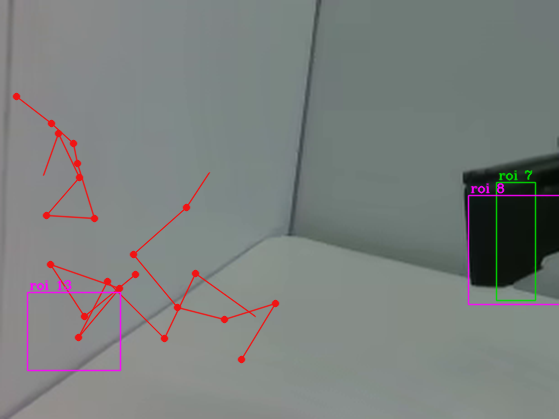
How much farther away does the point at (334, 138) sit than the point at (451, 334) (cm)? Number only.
11.8
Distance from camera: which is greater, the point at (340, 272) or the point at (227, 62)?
point at (340, 272)
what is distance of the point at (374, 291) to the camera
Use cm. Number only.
79.0
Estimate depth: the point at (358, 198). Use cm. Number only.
85.7
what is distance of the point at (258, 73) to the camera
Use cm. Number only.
75.4
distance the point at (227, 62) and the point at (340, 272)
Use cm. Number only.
19.5
